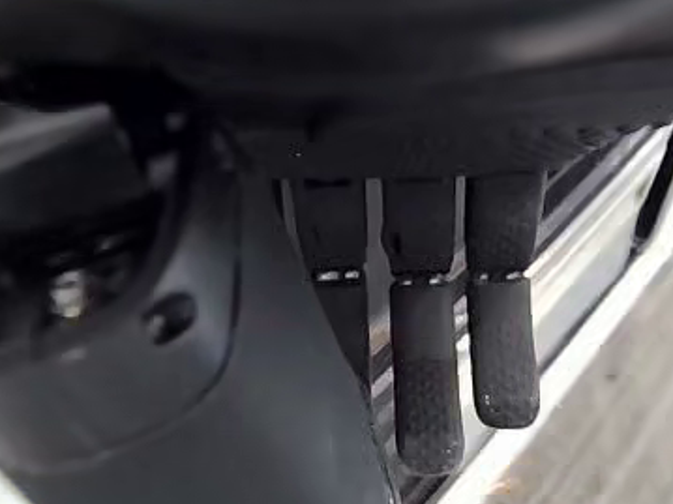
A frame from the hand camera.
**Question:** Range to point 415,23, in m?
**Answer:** About 0.052 metres

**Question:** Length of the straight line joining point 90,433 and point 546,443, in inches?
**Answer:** About 24.8 inches

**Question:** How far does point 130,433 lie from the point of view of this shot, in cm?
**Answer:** About 5.7 centimetres

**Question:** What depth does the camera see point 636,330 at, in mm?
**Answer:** About 671 millimetres

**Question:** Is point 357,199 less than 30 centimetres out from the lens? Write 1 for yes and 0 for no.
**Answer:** 1

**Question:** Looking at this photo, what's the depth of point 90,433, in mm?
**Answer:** About 56 millimetres

